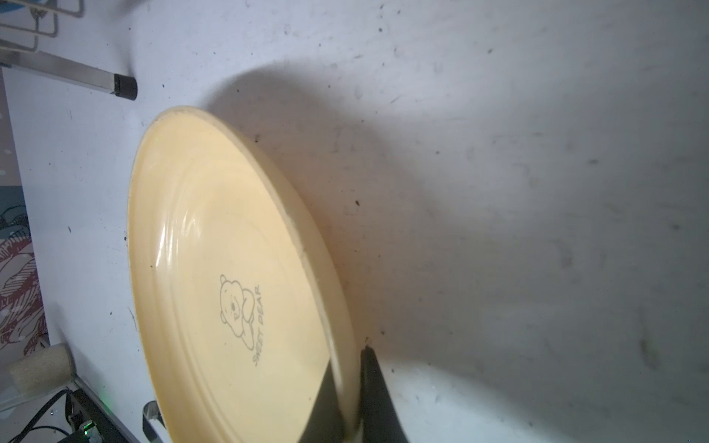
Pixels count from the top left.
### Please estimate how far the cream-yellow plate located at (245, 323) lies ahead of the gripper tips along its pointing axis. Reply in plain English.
3.7 centimetres ahead.

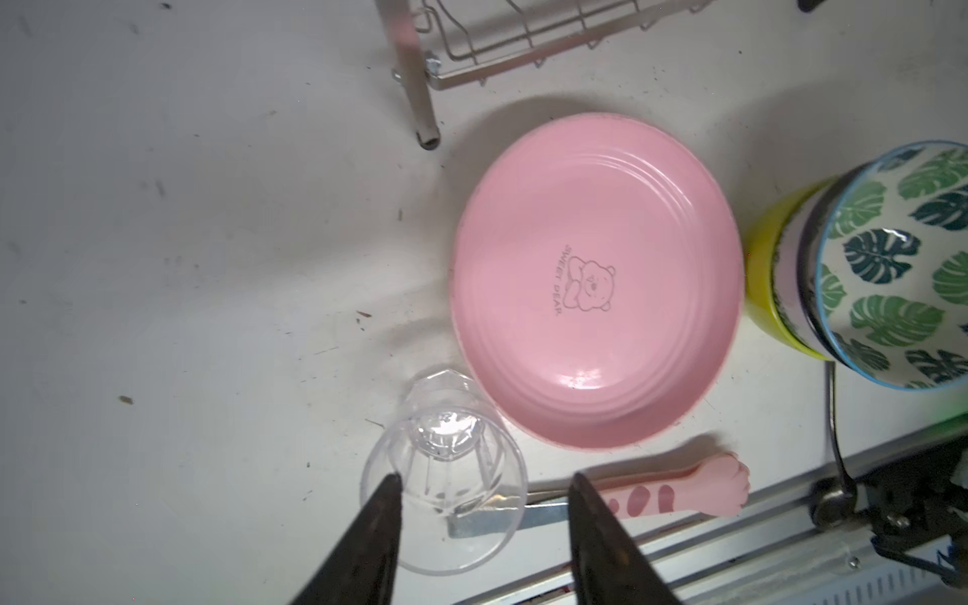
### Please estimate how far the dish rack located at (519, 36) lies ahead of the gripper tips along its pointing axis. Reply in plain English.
23.3 centimetres ahead.

